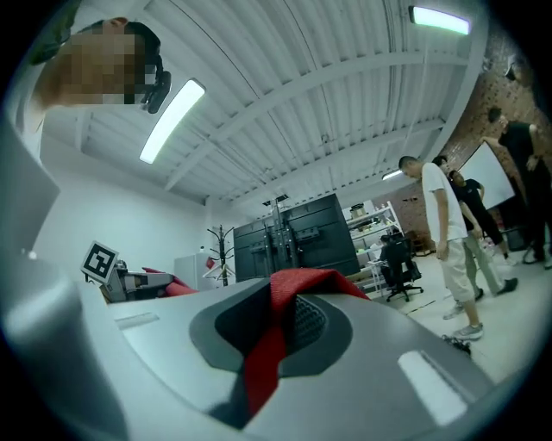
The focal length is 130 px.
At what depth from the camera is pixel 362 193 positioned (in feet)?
10.848

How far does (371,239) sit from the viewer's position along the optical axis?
3441mm

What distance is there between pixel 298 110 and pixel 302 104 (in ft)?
0.300

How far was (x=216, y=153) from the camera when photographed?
1.756 meters

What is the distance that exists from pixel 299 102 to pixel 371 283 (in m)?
3.854

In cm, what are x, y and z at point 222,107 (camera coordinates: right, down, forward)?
(-62.6, -124.0, 116.3)

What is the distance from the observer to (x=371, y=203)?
11.818ft

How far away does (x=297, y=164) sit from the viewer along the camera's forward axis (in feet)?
7.637

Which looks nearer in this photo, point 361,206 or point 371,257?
point 361,206

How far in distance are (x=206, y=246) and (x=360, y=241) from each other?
413.6cm

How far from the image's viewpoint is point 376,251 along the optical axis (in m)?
2.342

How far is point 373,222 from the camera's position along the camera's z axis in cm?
278.7

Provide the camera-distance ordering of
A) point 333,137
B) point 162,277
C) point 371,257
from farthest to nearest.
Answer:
point 371,257 > point 333,137 > point 162,277

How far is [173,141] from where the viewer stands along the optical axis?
1.339 metres

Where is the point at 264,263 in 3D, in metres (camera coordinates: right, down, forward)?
(-0.125, 0.452, 1.164)

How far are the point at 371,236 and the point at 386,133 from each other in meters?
2.893

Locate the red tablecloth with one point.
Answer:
(289, 296)

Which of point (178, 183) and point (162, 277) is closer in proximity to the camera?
point (162, 277)
